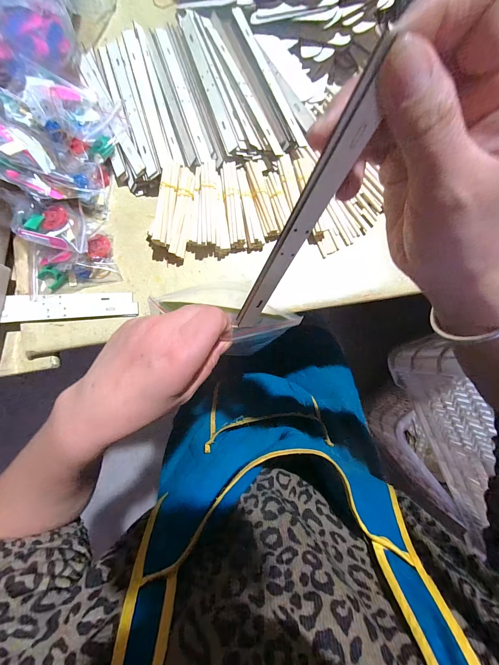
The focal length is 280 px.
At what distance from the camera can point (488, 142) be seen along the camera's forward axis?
0.389 ft

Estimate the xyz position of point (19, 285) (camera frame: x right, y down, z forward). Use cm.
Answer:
(-29.5, -6.0, 35.5)

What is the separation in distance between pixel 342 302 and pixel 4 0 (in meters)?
0.501

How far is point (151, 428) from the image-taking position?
1.067m

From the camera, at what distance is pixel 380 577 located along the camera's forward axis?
20.3 centimetres

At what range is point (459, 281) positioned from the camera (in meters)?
0.165

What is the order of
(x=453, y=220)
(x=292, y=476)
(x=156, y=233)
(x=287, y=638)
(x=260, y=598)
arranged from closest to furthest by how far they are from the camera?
1. (x=453, y=220)
2. (x=287, y=638)
3. (x=260, y=598)
4. (x=292, y=476)
5. (x=156, y=233)

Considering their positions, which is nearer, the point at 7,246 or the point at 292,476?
the point at 292,476

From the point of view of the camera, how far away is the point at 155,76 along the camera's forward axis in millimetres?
372

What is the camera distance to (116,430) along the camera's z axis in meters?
0.202

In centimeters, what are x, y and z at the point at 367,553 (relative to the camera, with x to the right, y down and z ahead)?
(9.4, 17.6, 22.1)

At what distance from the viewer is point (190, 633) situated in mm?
171

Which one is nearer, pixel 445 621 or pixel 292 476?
pixel 445 621

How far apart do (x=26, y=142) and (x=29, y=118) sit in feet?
0.180

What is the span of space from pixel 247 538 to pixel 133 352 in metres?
0.181

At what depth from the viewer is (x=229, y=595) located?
0.189m

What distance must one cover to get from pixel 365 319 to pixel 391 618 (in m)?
0.827

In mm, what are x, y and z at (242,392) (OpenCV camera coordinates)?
(-13, 111, 508)

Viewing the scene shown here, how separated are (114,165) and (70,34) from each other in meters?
0.145

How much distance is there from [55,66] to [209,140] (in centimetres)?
19.8

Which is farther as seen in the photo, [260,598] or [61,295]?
[61,295]

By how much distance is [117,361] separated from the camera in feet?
0.676

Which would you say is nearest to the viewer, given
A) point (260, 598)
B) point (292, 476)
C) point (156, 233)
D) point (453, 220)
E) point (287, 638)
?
point (453, 220)
